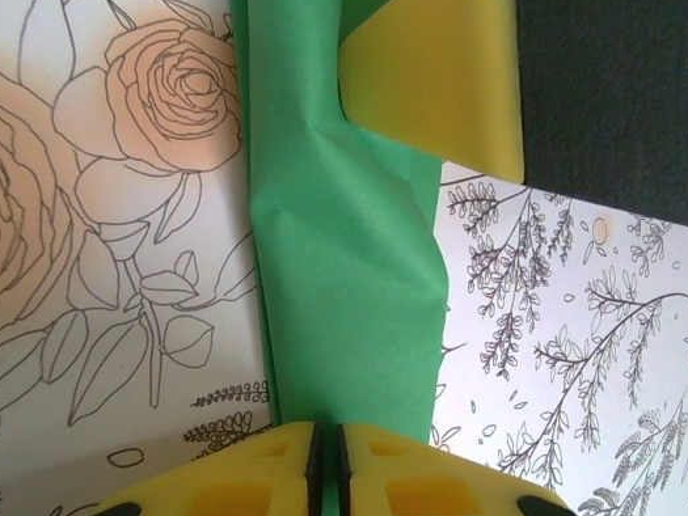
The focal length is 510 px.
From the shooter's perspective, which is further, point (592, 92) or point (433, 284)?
point (433, 284)

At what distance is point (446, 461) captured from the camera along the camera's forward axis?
7.3 cm

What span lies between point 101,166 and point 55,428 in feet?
0.13

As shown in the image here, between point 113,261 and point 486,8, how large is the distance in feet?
0.22

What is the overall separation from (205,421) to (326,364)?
24mm

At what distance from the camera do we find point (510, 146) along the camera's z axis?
7.3 cm

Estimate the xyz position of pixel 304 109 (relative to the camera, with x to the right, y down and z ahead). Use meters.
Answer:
(-0.007, -0.026, 0.088)

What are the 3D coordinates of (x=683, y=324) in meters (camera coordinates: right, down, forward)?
(0.134, 0.026, 0.207)

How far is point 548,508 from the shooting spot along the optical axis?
62mm

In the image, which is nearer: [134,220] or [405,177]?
[134,220]

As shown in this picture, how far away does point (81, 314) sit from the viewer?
0.08 meters

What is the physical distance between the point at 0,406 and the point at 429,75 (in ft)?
0.26

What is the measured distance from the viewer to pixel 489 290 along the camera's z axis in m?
0.13

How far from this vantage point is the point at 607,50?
0.218 ft

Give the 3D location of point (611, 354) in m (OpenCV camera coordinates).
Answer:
(0.088, 0.032, 0.172)

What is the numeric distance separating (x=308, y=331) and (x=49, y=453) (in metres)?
0.04

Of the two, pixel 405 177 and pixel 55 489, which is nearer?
pixel 55 489

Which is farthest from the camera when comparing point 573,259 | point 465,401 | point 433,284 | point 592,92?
point 573,259

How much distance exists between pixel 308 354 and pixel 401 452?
1.03 inches

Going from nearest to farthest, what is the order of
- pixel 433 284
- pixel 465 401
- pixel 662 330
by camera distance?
pixel 433 284 → pixel 465 401 → pixel 662 330

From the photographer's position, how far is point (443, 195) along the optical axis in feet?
0.41

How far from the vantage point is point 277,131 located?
0.09 meters

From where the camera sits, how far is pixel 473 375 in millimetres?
130
